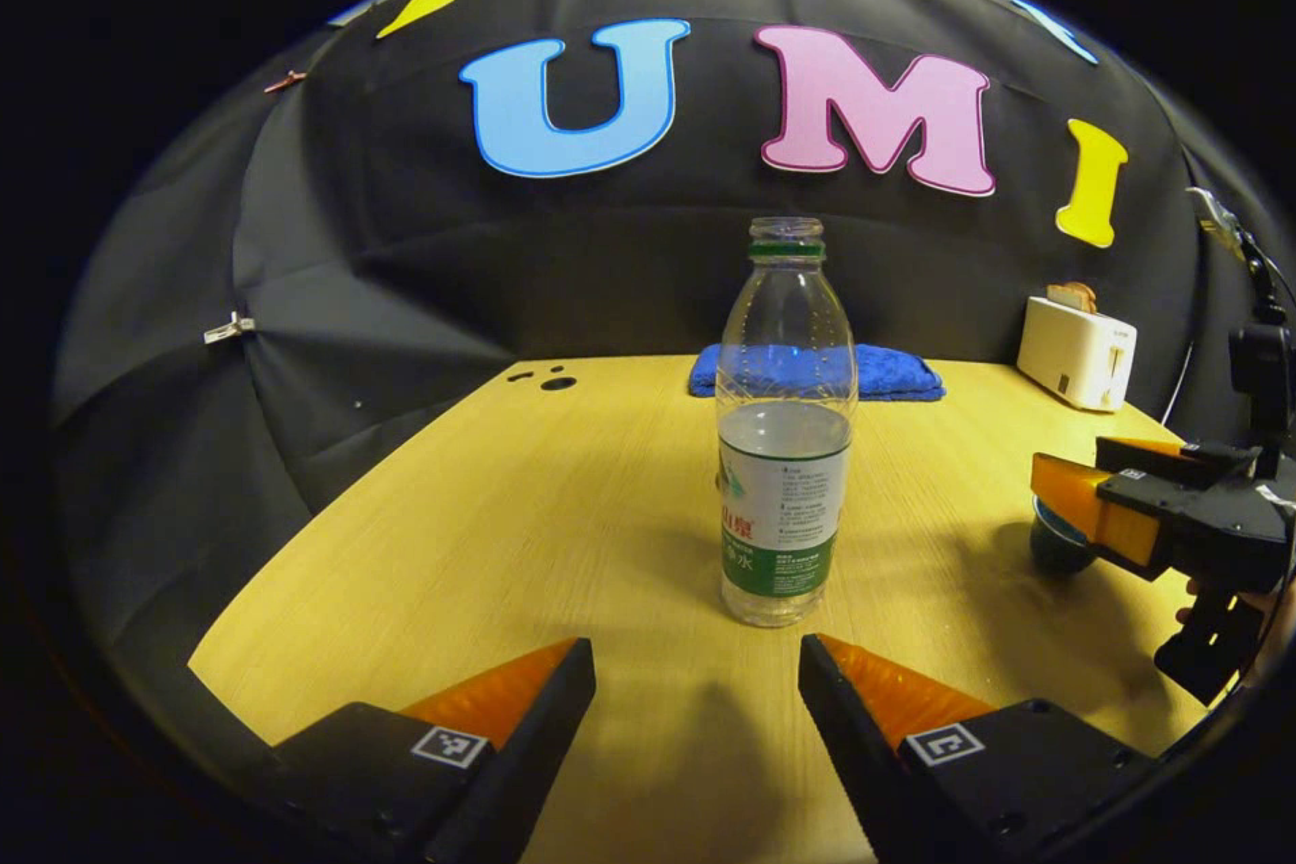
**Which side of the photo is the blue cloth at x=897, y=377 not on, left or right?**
left

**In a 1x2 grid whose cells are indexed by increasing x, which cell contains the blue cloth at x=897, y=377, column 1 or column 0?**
column 1

